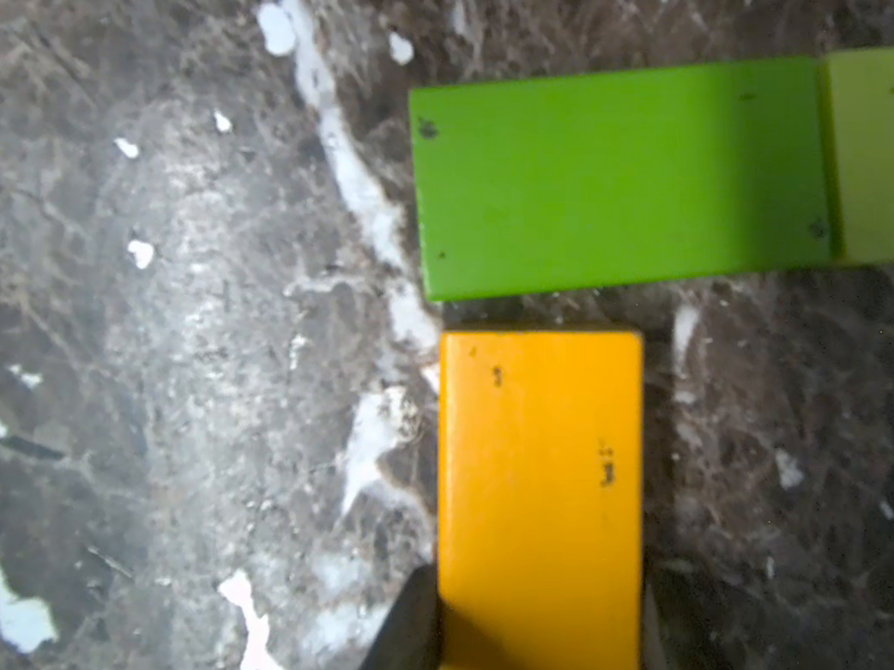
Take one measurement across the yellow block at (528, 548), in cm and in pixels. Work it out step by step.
Real size ≈ 2.9 cm
Opposite edges: (440, 548), (641, 549)
Apparent size = sqrt((641 - 440)^2 + (549 - 548)^2) = 201 px
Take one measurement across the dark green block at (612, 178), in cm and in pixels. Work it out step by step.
Real size ≈ 5.9 cm
Opposite edges: (417, 196), (822, 160)
Apparent size = sqrt((822 - 417)^2 + (196 - 160)^2) = 407 px
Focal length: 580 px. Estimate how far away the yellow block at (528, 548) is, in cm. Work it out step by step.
Depth = focal length * real size / apparent size = 580 * 2.9 / 201 = 8.4 cm
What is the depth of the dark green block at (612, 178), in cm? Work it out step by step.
Depth = focal length * real size / apparent size = 580 * 5.9 / 407 = 8.4 cm
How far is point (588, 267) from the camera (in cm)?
8.4
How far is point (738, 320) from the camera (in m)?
0.100
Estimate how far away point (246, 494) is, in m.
0.096
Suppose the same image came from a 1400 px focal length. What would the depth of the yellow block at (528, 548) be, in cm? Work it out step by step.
Depth = focal length * real size / apparent size = 1400 * 2.9 / 201 = 20.2 cm
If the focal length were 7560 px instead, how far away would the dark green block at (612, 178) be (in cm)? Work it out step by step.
Depth = focal length * real size / apparent size = 7560 * 5.9 / 407 = 109.6 cm
